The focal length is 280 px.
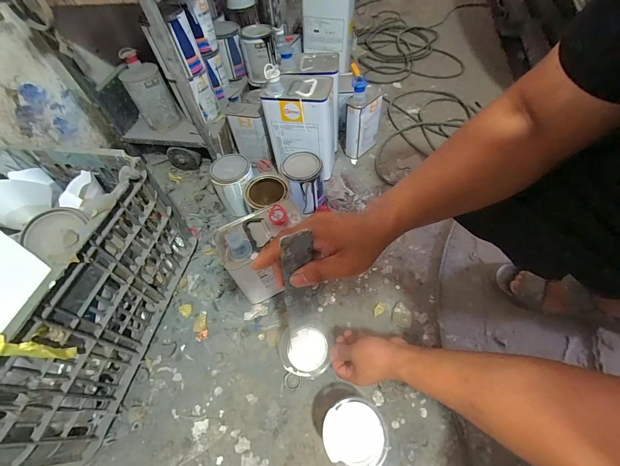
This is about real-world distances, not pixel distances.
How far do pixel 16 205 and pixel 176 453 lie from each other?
50.6cm

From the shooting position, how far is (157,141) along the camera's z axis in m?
0.810

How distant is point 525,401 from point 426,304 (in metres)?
0.349

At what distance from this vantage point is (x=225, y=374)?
548 millimetres

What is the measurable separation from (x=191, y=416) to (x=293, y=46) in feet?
3.891

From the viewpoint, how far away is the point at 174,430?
50.0cm

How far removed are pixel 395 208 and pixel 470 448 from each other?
44.4 centimetres

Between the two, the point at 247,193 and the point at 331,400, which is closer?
the point at 331,400

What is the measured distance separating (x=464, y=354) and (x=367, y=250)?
177 millimetres

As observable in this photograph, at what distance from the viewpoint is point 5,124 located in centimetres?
60.8

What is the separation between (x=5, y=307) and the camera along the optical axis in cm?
39.0

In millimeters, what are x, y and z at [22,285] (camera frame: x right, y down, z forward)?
(-415, 76, 404)

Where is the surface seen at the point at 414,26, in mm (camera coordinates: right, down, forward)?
(526, -1040, 1407)

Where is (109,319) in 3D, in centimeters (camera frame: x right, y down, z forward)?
(-34.4, 14.8, 47.8)

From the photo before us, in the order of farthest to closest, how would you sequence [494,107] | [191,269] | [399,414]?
[191,269] > [399,414] > [494,107]

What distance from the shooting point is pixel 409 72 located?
1.160 m

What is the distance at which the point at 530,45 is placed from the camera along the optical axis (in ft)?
4.062

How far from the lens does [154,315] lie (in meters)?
0.590

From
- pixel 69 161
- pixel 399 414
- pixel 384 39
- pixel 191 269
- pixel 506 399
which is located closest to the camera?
pixel 506 399

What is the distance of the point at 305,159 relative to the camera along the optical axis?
27.80 inches

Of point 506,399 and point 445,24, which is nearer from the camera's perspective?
point 506,399

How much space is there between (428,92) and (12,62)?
3.994 ft
